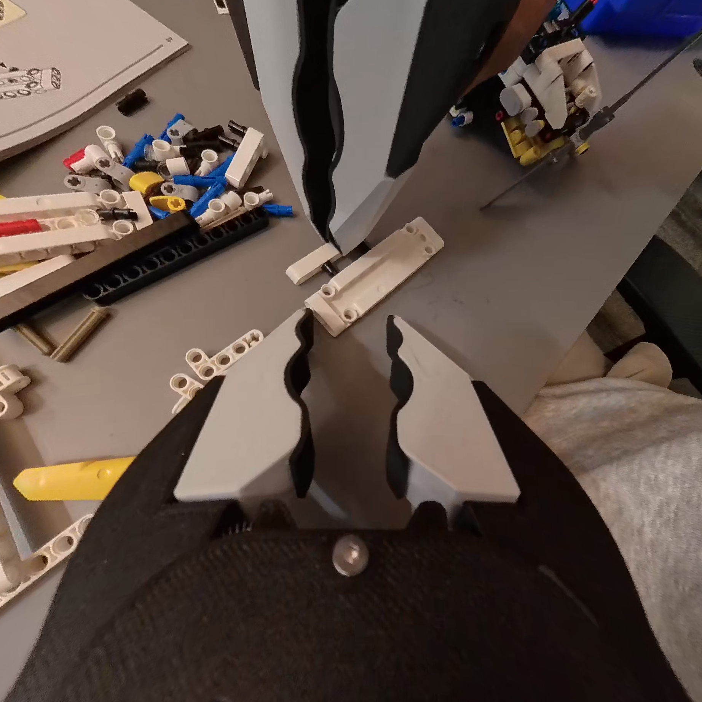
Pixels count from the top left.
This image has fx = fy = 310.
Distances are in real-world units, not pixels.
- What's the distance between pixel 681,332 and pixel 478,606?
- 0.399 metres
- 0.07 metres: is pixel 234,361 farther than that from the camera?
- yep
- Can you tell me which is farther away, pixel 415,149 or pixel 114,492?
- pixel 415,149
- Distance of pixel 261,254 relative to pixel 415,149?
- 0.095 metres
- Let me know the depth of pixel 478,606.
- 0.045 metres
